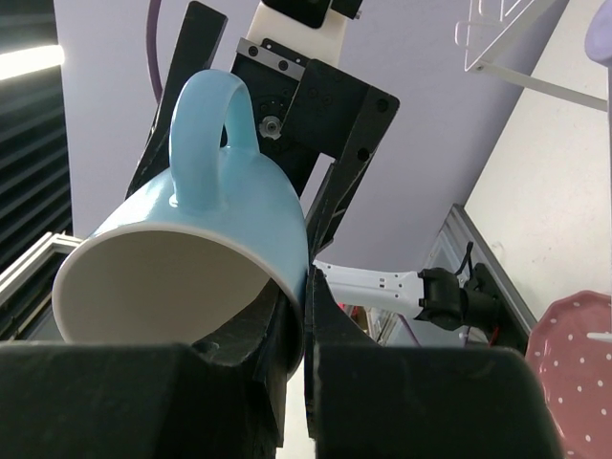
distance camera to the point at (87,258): 11.8 centimeters
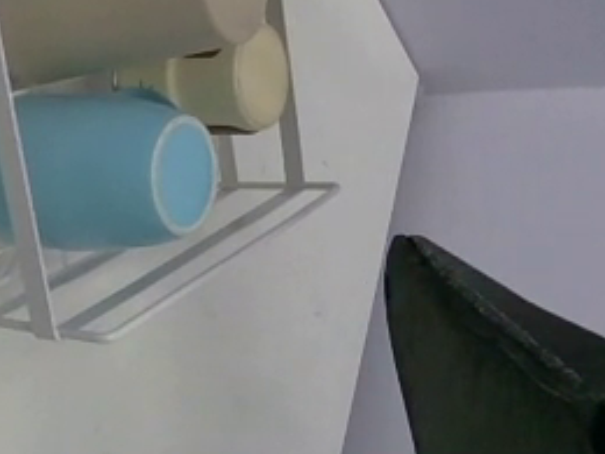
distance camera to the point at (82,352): 59.4 centimeters
